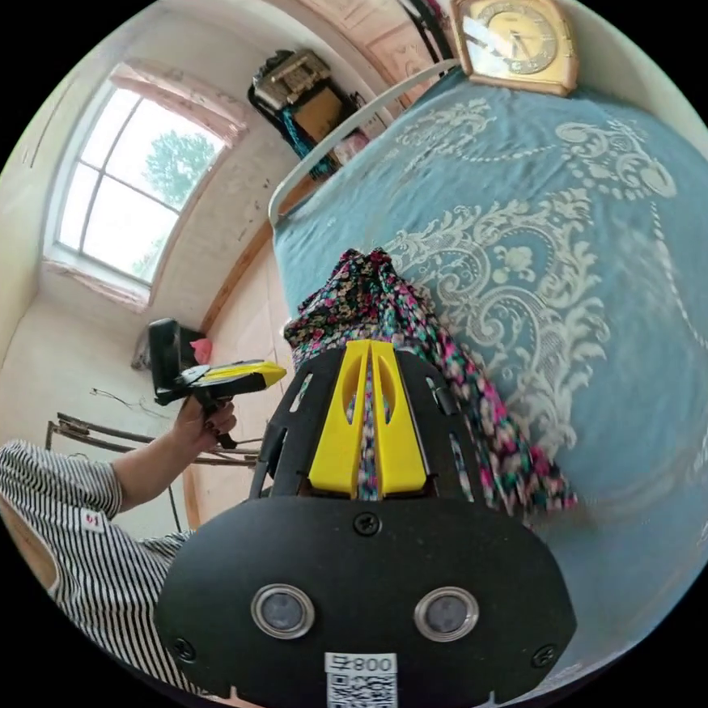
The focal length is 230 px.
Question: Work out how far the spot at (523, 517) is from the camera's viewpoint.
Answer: 146 mm

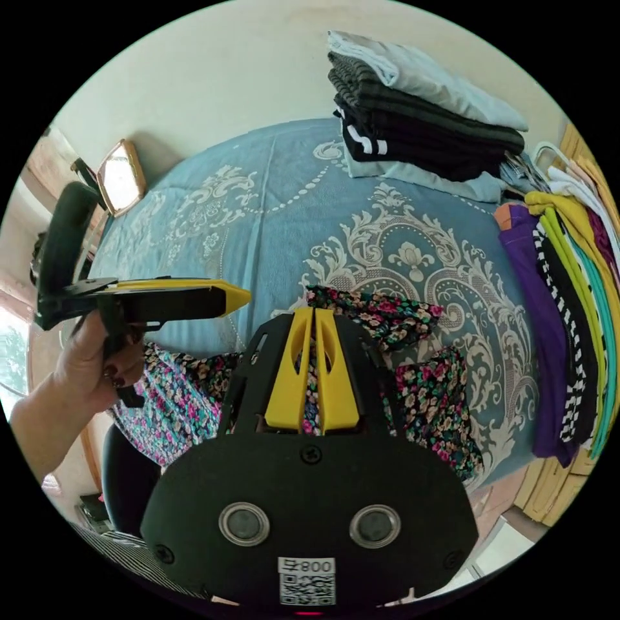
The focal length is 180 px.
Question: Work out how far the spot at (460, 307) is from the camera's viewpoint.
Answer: 191 mm

